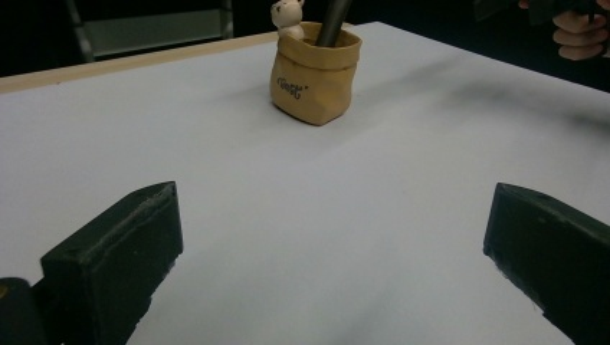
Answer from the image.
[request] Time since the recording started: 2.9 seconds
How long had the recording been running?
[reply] 2.9 seconds
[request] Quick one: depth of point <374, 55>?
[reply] 49.9 centimeters.
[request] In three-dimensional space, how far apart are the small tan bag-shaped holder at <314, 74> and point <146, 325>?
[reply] 22.2 centimeters.
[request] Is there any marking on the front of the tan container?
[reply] Yes, it has dark, stylized lettering on its front.
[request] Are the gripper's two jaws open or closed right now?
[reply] They are open, with a wide gap between them.
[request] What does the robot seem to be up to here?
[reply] It may be getting ready to work with the tan holder on the table, but the exact task isn't clear.
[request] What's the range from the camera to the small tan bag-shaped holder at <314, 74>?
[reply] 27.5 centimeters.
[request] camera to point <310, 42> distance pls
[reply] 32.0 centimeters.
